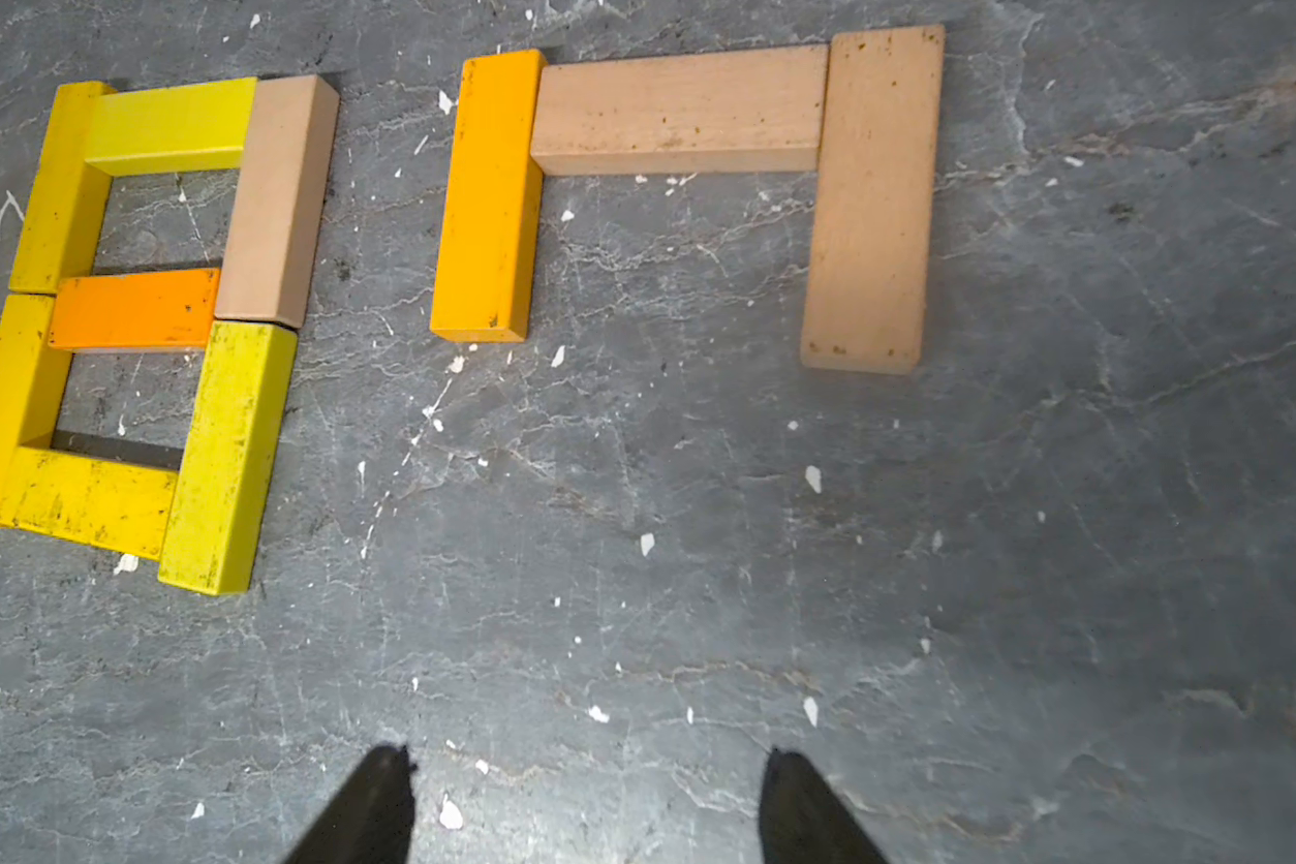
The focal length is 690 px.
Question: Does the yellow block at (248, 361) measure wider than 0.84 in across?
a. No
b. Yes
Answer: b

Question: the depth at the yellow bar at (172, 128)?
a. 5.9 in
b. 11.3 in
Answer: b

